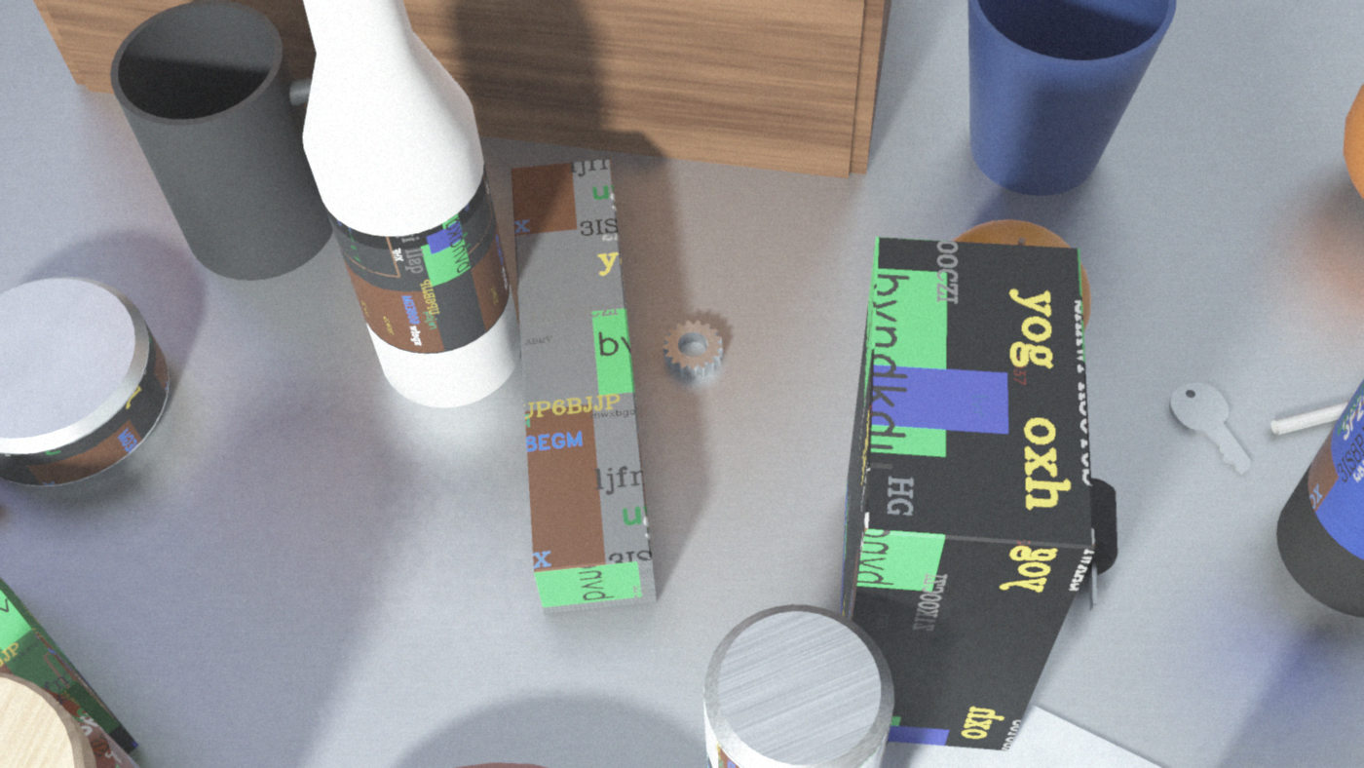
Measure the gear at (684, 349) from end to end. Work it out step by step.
True span ≈ 2.4 cm
Edges: (663, 349), (722, 349)
Span in pixels = 722 - 663 = 59 px
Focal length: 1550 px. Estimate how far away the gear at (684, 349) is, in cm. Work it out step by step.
Depth = focal length · true span / span in pixels = 1550 · 2.4 / 59 = 63.1 cm
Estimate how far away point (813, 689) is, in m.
0.428
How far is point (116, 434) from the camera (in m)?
0.617
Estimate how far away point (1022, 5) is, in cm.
67.8
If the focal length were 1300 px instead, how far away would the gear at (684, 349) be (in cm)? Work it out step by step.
Depth = focal length · true span / span in pixels = 1300 · 2.4 / 59 = 52.9 cm
